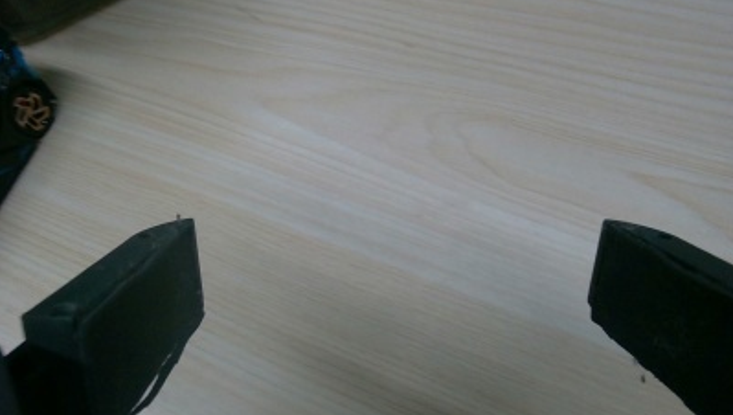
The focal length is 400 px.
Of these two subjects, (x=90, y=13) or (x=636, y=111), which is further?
(x=90, y=13)

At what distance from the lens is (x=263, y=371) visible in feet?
0.421

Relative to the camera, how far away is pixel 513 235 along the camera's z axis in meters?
0.146

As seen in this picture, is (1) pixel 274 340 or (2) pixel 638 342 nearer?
(2) pixel 638 342

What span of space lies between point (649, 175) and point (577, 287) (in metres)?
0.057

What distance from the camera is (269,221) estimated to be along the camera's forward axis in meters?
0.154

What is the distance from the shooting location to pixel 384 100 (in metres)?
0.180

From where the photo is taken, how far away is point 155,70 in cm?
19.7

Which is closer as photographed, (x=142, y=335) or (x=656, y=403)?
(x=142, y=335)

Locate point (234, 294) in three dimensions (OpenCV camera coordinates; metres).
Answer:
(-0.047, 0.031, 0.141)

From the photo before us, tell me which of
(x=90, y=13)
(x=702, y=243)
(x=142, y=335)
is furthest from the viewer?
(x=90, y=13)

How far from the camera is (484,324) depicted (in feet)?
0.433

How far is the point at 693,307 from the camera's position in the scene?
0.217 feet

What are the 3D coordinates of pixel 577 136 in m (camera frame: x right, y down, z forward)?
(0.087, -0.029, 0.165)

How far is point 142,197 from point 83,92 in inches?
3.04

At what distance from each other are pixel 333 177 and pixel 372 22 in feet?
0.313

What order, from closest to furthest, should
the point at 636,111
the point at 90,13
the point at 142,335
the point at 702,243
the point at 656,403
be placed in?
the point at 142,335 < the point at 656,403 < the point at 702,243 < the point at 636,111 < the point at 90,13

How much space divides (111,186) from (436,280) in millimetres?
139

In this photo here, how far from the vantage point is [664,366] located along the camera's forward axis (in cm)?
7.2

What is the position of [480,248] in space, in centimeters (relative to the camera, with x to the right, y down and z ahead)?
(4.1, 1.5, 14.4)

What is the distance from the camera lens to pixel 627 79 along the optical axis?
17.5 cm

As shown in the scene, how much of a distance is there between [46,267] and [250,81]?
114 mm

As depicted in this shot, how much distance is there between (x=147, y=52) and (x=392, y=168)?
0.481ft
